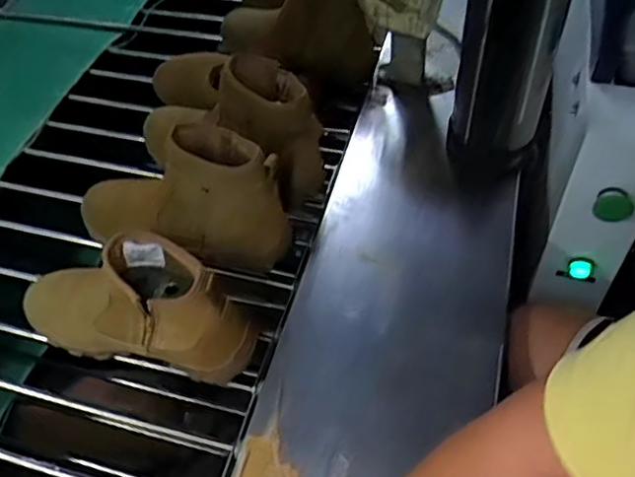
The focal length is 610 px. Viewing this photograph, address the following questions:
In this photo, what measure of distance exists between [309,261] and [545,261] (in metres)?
0.315

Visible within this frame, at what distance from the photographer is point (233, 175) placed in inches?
26.84

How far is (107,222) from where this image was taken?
0.774 meters

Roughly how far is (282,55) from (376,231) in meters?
0.460

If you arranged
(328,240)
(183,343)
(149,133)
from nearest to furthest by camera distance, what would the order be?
1. (183,343)
2. (328,240)
3. (149,133)

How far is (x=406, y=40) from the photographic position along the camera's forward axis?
84.9 centimetres

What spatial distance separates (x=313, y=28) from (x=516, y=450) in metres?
0.808

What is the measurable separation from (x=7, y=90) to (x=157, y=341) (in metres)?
0.627

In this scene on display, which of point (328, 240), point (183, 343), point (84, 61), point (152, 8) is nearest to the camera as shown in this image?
point (183, 343)

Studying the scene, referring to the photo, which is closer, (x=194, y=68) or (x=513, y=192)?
(x=513, y=192)

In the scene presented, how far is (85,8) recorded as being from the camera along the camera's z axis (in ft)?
4.259

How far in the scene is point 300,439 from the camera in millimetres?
637

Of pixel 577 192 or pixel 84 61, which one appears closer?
pixel 577 192

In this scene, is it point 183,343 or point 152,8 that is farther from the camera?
point 152,8

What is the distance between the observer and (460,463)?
0.380 meters

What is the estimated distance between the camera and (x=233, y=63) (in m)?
0.799

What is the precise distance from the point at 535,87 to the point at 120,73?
2.384 ft

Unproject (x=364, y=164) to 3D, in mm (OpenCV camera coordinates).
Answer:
(66, -105, 852)

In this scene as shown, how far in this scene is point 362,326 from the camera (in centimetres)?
68.6

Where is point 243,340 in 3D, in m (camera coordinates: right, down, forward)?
(-0.080, 0.110, 0.654)

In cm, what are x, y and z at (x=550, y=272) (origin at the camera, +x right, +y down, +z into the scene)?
(31.3, 4.6, 81.5)

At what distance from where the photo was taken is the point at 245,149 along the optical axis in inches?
27.71

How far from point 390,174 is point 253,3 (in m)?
0.418
